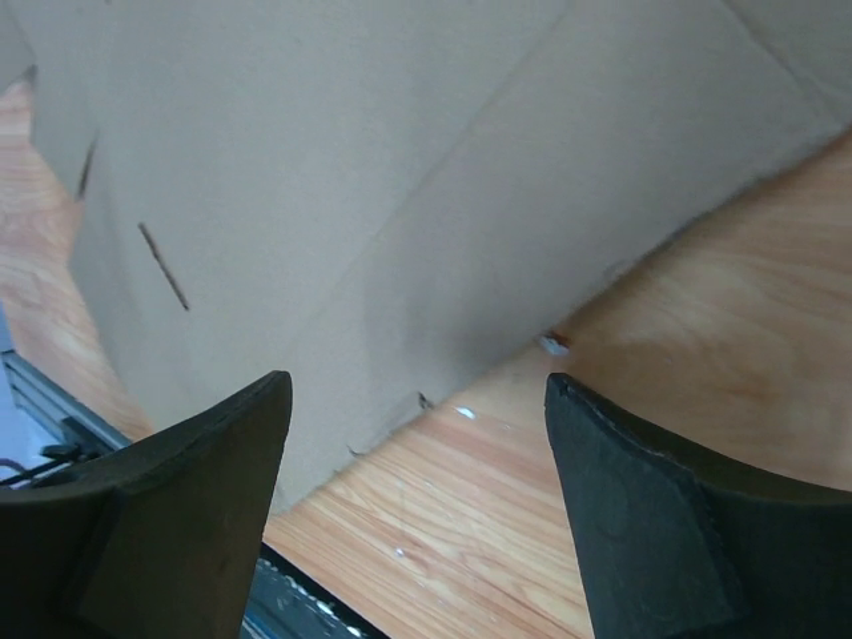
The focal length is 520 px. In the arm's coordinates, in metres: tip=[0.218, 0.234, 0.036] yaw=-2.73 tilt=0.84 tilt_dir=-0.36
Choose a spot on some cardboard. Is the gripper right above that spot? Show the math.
Cardboard: pixel (380, 189)
Spot straight below the gripper: (459, 353)
Offset right in the picture ~ -0.033 m
Offset up in the picture ~ 0.052 m
Picture right, in the arm's axes = (cos(yaw), sin(yaw)) = (cos(-2.73), sin(-2.73)) = (-0.916, -0.400)
Picture up, in the arm's axes = (-sin(yaw), cos(yaw)) = (0.400, -0.916)
Move = offset right * picture right + offset up * picture up = -0.033 * (-0.916, -0.400) + 0.052 * (0.400, -0.916) = (0.051, -0.034) m
New position = tip + move = (0.218, 0.234) + (0.051, -0.034) = (0.269, 0.200) m
Distance to move = sqrt(0.051**2 + (-0.034)**2) = 0.061 m
Lined up (within 0.02 m)? 0.061 >= 0.02, so no
